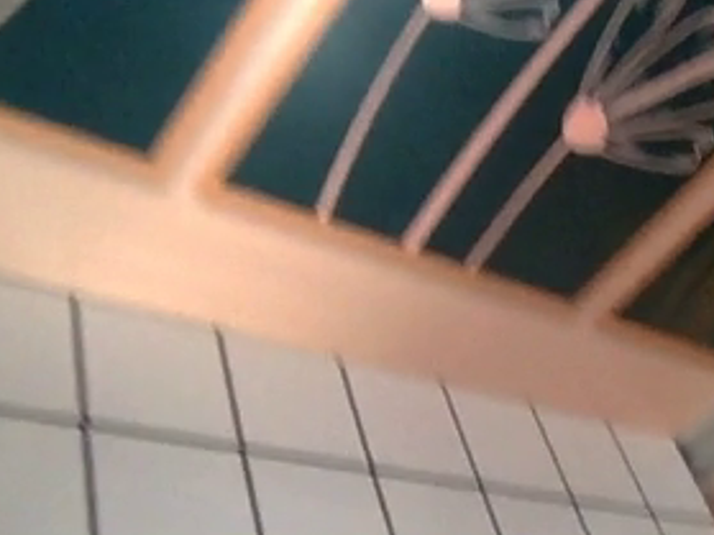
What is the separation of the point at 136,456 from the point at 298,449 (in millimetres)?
116

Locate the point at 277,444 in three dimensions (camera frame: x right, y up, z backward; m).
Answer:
(-0.049, -0.112, -0.650)

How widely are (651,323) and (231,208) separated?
0.38 meters

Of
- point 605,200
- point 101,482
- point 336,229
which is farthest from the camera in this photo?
point 605,200

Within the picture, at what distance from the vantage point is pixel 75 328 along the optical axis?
623 mm

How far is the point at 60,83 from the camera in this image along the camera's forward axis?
537 mm

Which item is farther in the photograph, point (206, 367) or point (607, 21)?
point (206, 367)

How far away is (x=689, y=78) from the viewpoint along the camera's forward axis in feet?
2.08

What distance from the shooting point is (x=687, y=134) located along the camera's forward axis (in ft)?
2.20

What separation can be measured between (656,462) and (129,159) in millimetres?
573

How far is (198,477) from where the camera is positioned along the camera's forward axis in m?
0.59

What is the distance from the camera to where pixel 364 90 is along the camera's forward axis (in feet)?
1.92

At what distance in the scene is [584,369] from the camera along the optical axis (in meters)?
0.84

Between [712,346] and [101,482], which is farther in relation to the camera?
[712,346]

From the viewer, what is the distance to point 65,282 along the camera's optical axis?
632mm

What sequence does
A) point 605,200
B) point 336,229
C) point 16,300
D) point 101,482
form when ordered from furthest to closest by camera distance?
point 605,200 → point 336,229 → point 16,300 → point 101,482

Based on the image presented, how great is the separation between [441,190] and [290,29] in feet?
0.52

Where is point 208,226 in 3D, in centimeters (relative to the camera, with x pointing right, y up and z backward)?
(-8.8, 2.5, -62.8)

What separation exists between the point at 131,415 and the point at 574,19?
13.54 inches

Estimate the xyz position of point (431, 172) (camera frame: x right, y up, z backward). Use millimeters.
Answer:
(48, 60, -640)

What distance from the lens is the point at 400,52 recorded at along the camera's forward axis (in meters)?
0.57

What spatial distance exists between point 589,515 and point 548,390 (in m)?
0.11

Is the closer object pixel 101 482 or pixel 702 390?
pixel 101 482
